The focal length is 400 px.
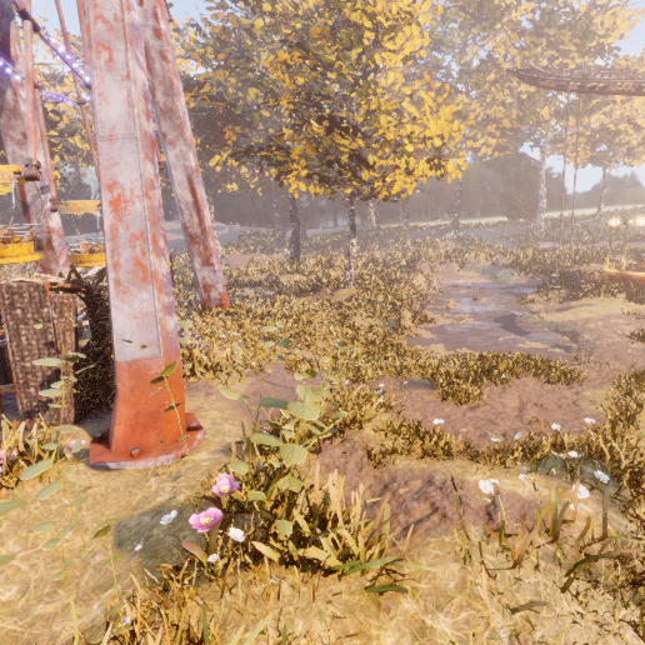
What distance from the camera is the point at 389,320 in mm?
22116

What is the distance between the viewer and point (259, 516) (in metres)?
6.53

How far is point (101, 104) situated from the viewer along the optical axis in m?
10.6

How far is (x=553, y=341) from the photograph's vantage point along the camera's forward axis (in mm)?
18406

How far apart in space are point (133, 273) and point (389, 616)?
902cm

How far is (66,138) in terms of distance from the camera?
4193cm

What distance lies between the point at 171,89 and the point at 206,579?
19343 millimetres

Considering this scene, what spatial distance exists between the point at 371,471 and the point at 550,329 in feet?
53.5

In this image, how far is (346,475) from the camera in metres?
8.59

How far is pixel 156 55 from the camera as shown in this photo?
1694cm

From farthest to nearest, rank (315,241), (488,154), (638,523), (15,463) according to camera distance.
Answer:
(315,241), (488,154), (15,463), (638,523)

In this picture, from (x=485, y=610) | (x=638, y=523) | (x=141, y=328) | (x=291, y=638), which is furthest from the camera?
(x=141, y=328)

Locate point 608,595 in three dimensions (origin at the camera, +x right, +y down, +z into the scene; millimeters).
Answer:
(3705, 3520, 5323)

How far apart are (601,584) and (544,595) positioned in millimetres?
752

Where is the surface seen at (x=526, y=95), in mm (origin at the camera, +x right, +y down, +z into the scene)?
(29026, -32254, 54394)

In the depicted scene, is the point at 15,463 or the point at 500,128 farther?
the point at 500,128

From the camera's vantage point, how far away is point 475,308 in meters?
26.6

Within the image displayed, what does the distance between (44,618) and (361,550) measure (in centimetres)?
468

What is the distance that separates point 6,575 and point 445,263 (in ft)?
138

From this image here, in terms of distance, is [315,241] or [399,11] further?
[315,241]

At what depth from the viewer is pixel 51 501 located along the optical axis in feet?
25.9

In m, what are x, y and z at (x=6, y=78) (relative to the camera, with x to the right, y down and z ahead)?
(-13.36, -10.39, 16.64)

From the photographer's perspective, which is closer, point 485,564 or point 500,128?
point 485,564
